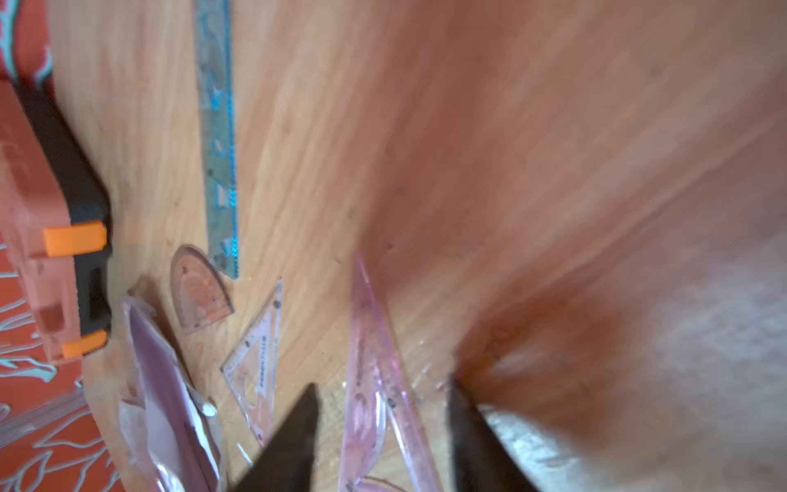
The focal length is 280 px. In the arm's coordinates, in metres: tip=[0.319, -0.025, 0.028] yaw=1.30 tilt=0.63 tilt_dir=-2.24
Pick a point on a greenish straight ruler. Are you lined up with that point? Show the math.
Greenish straight ruler: at (219, 141)
Spot straight below the gripper: (408, 371)
Gap right in the picture ≈ -0.116 m
Gap up in the picture ≈ 0.084 m
Picture right, in the arm's axes = (cos(yaw), sin(yaw)) = (cos(1.30), sin(1.30)) = (0.267, 0.964)
Picture up, in the arm's axes = (-sin(yaw), cos(yaw)) = (-0.964, 0.267)
Move = gap right × picture right + gap up × picture up = -0.116 × (0.267, 0.964) + 0.084 × (-0.964, 0.267) = (-0.112, -0.089) m
Target = tip + move = (0.319, -0.025) + (-0.112, -0.089) = (0.207, -0.114) m
Length of the move = √((-0.112)² + (-0.089)²) = 0.143 m
Lined up (within 0.02 m)? 0.143 ≥ 0.02, so no
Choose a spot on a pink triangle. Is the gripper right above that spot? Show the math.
Pink triangle: at (374, 383)
Spot straight below the gripper: (408, 371)
Gap right in the picture ≈ -0.016 m
Gap up in the picture ≈ -0.012 m
Picture right, in the arm's axes = (cos(yaw), sin(yaw)) = (cos(1.30), sin(1.30)) = (0.267, 0.964)
Picture up, in the arm's axes = (-sin(yaw), cos(yaw)) = (-0.964, 0.267)
Move = gap right × picture right + gap up × picture up = -0.016 × (0.267, 0.964) + (-0.012) × (-0.964, 0.267) = (0.007, -0.019) m
Target = tip + move = (0.319, -0.025) + (0.007, -0.019) = (0.326, -0.044) m
Length of the move = √(0.007² + (-0.019)²) = 0.02025 m
Lined up (within 0.02 m)? 0.02025 ≥ 0.02, so no
